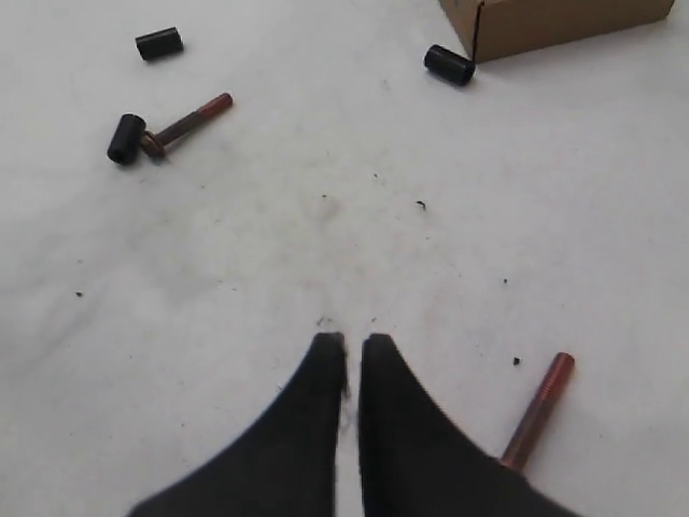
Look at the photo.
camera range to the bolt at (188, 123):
38.1 centimeters.
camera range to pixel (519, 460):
23.3 centimeters.
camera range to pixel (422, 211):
32.4 centimeters.
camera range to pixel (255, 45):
43.6 centimeters.
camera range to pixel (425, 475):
6.8 centimeters.
